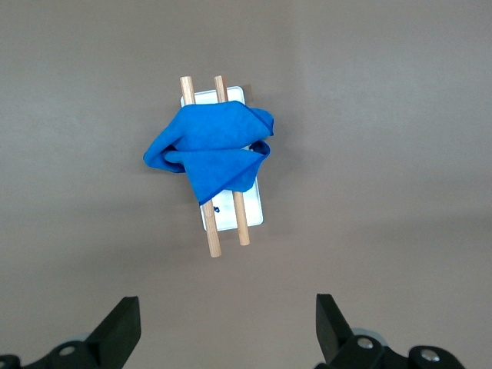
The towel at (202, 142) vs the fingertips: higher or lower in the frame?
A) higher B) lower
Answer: A)
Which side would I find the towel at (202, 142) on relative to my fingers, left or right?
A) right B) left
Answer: B)
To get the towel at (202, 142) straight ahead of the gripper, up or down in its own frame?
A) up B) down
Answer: A)
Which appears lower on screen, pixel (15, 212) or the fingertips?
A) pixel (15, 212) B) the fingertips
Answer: B)
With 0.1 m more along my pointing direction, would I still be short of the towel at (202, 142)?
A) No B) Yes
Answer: B)
